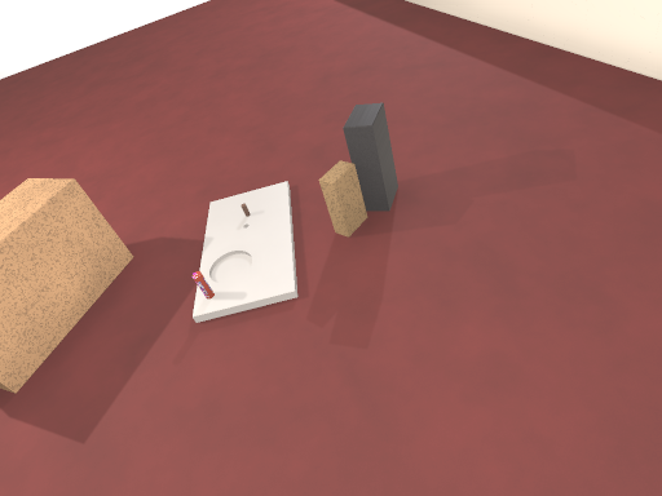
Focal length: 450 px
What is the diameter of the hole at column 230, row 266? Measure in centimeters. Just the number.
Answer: 4.5
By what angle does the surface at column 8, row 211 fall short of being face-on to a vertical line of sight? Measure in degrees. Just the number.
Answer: 0
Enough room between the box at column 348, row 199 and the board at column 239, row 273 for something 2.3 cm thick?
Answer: yes
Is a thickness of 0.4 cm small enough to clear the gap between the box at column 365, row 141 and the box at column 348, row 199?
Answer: yes
